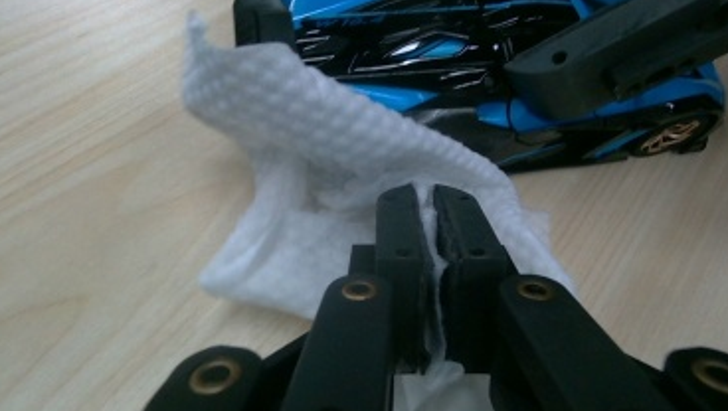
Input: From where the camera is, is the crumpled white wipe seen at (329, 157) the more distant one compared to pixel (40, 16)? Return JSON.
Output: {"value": false}
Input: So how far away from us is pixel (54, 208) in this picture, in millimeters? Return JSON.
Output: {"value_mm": 110}
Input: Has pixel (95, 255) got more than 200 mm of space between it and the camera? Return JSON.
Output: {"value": false}
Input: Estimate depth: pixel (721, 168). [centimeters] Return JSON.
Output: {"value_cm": 14}
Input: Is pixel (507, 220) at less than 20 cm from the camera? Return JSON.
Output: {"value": true}
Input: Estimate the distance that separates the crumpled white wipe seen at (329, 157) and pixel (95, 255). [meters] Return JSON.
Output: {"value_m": 0.06}
